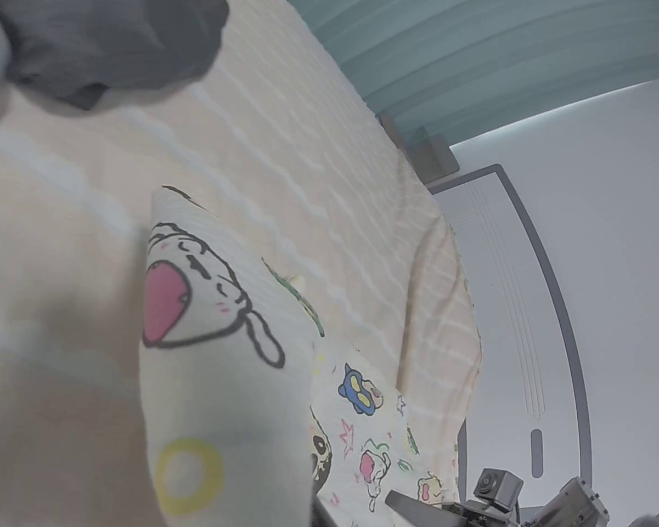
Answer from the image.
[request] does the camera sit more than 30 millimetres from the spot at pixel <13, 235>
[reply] Yes
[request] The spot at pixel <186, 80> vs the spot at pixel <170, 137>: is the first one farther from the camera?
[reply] Yes
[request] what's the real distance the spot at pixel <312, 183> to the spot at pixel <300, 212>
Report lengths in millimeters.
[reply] 67 millimetres
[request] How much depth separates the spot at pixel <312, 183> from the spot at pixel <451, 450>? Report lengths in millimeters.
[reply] 324 millimetres
